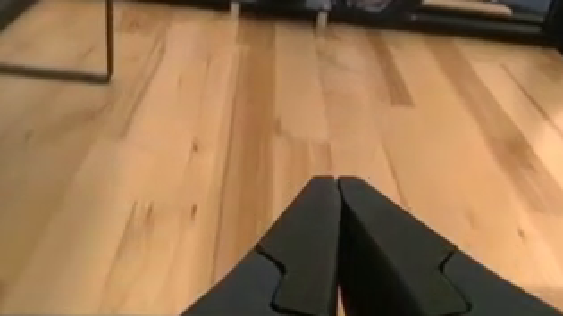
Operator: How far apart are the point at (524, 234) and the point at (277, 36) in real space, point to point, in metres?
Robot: It's about 0.371 m.
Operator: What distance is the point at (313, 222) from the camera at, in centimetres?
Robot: Close to 8.5 cm.
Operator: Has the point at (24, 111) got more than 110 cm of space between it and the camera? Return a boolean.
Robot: false
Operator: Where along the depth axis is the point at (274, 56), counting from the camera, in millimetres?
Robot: 606 mm, roughly.
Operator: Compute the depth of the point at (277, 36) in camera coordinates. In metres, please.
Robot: About 0.660 m from the camera.
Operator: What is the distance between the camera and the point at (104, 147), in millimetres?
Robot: 424 mm from the camera.
